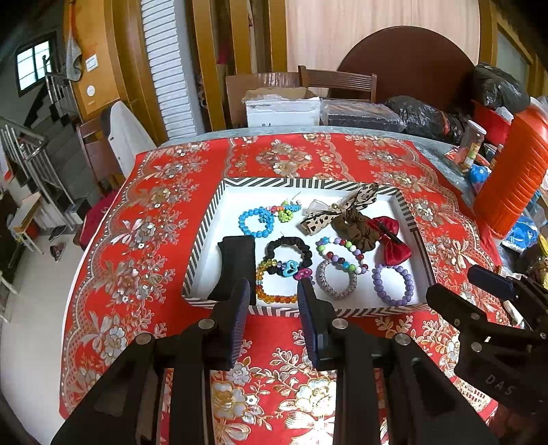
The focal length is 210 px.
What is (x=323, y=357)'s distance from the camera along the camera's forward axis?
0.062 metres

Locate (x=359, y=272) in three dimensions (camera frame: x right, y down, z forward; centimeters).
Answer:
(11.4, 5.8, 26.5)

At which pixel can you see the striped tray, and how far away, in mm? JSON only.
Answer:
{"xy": [206, 240], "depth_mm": 302}

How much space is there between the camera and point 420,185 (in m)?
0.406

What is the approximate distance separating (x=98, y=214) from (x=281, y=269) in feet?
3.979

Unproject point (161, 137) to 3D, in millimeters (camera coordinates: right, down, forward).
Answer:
(-656, -538, 1010)

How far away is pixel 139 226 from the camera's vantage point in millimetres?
353

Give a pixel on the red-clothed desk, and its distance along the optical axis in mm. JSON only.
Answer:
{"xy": [274, 377], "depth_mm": 195}

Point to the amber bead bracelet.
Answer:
[274, 298]

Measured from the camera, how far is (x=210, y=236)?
31.5cm

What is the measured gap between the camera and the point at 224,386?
186 mm

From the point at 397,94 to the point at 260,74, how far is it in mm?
732

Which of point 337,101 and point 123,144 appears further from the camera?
point 123,144

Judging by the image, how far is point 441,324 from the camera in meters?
0.209

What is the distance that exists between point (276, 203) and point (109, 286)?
1.093ft

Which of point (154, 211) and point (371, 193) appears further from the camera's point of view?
point (154, 211)

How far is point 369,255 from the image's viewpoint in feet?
0.958

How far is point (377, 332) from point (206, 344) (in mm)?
233

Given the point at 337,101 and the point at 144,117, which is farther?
the point at 144,117

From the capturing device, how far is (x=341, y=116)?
0.620m
